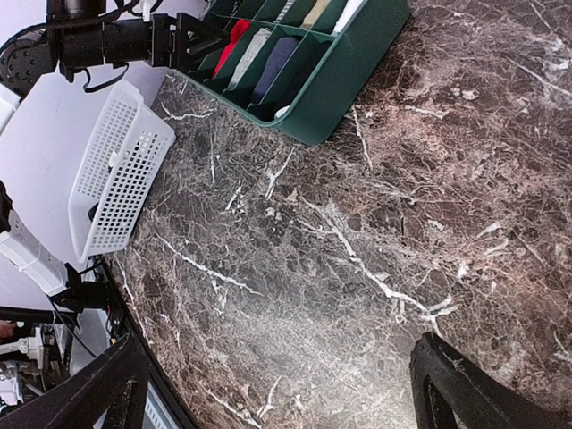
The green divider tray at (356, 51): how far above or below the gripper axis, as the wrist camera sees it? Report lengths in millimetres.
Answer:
It's 117 millimetres up.
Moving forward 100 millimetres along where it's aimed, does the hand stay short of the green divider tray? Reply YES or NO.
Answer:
YES
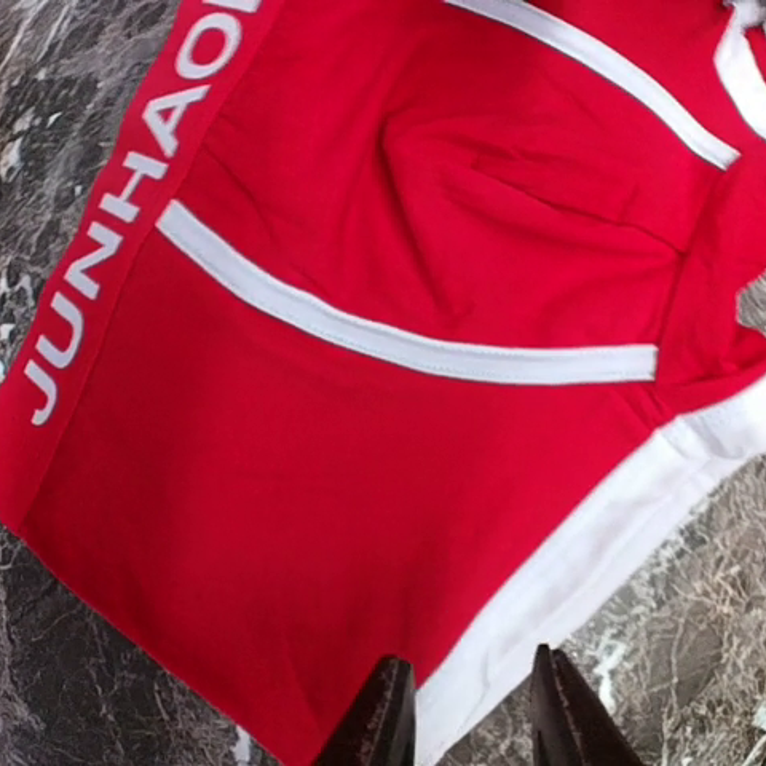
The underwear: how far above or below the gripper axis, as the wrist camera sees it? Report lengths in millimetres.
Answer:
It's 36 millimetres up.
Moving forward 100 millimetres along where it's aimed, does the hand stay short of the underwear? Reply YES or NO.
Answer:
NO
